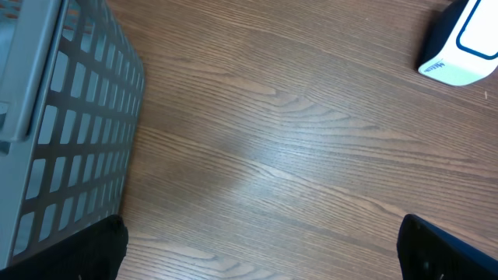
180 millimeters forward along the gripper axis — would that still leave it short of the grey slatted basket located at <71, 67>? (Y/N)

N

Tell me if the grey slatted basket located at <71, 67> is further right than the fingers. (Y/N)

N

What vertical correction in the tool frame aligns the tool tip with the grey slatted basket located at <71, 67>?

up 42 millimeters

